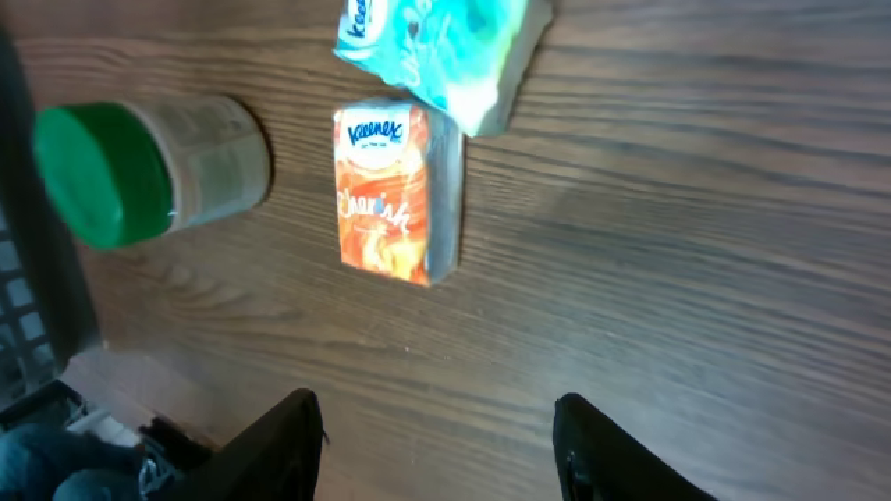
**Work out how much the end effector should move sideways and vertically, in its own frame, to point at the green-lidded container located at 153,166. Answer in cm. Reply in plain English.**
The sideways and vertical offset from the gripper's axis to the green-lidded container located at 153,166 is 12.8 centimetres to the left and 2.2 centimetres up.

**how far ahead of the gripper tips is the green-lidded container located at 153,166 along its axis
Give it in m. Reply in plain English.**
The fingertips would draw even with the green-lidded container located at 153,166 after a forward move of 0.123 metres.

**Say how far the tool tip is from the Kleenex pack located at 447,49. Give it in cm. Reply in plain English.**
Measured from the fingertips, the Kleenex pack located at 447,49 is 11.5 centimetres away.

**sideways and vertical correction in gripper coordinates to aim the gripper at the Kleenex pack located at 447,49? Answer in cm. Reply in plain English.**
Aligning the claw with the Kleenex pack located at 447,49 in the gripper's frame takes 0.1 centimetres to the right and 6.9 centimetres up.

